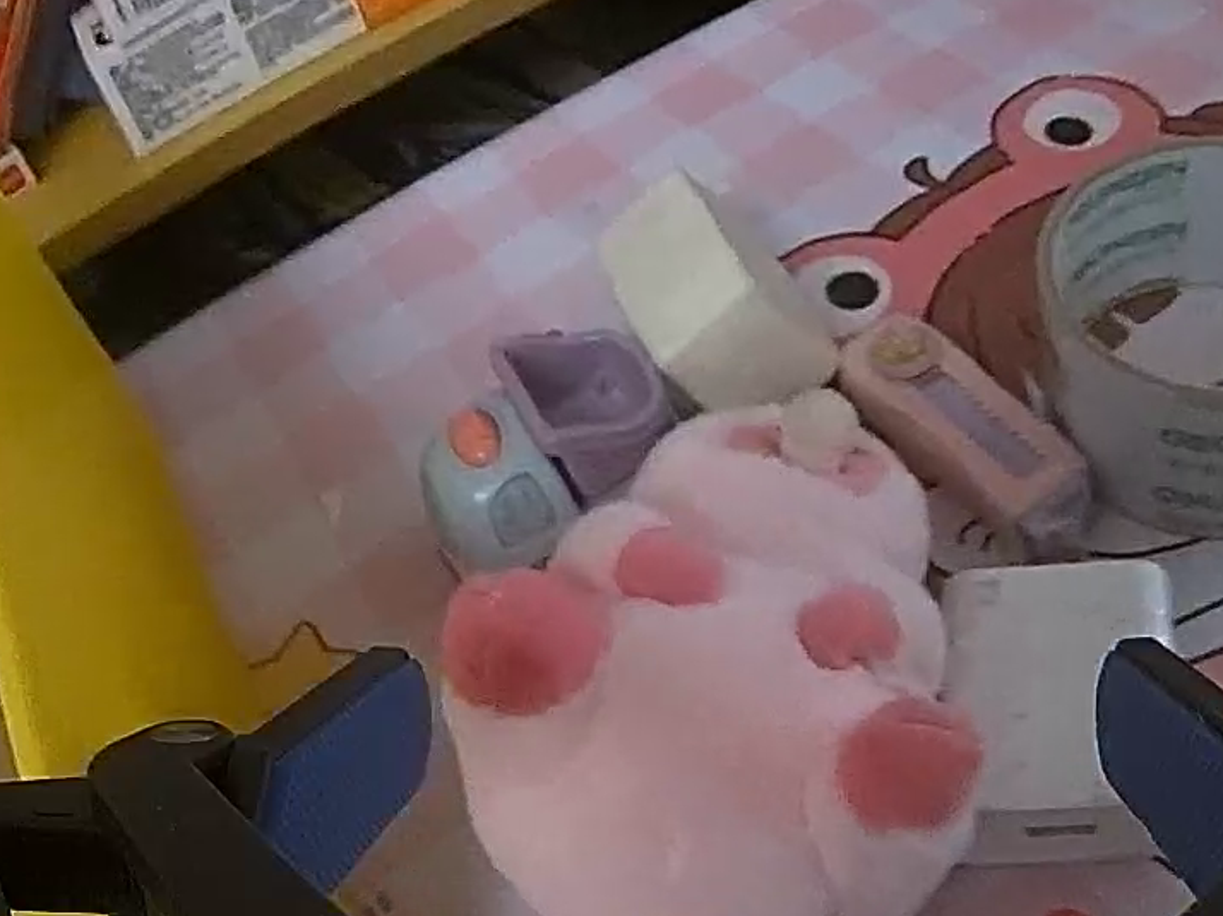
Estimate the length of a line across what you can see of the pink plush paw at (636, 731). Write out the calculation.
Physical size ≈ 7.6 cm
Endpoints: (461, 773), (944, 659)
Size in the image = √((944 - 461)² + (773 - 659)²) = 496 px
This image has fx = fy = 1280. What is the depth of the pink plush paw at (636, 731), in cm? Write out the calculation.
Depth = focal length · physical size / size in the image = 1280 · 7.6 / 496 = 19.6 cm
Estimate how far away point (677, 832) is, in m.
0.17
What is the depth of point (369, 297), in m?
0.37
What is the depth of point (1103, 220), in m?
0.29
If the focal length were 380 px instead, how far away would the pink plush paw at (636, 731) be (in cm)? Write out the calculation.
Depth = focal length · physical size / size in the image = 380 · 7.6 / 496 = 5.8 cm
